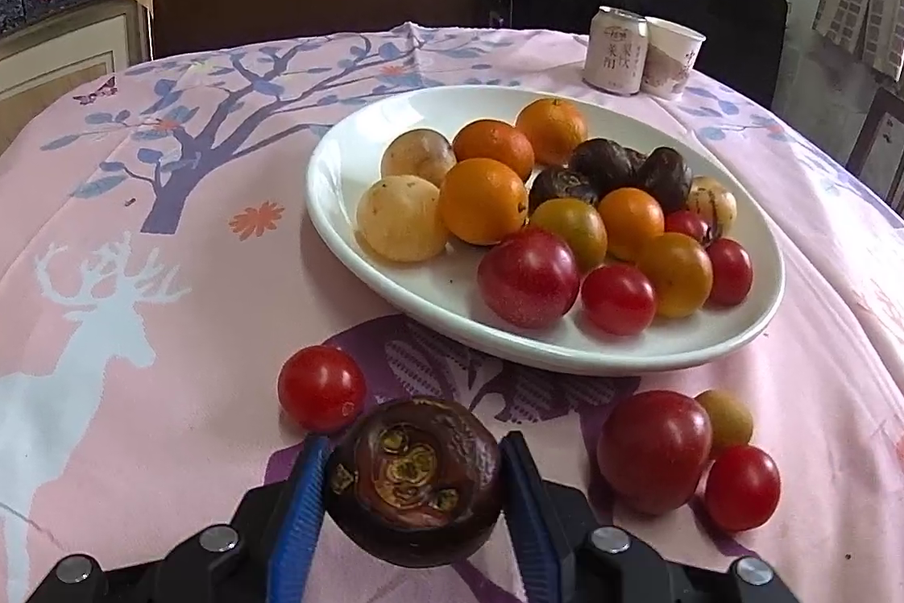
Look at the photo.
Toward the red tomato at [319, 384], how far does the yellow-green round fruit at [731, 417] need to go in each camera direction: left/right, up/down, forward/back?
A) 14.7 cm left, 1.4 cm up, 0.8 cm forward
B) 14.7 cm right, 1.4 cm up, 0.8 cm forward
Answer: A
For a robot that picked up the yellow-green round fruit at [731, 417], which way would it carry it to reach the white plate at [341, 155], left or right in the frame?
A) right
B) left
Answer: B
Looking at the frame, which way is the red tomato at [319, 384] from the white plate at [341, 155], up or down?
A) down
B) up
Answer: A
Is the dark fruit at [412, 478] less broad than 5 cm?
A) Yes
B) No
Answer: A
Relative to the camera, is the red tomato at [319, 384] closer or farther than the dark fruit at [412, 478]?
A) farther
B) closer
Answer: A
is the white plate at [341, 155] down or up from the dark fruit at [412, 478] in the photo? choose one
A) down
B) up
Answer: B
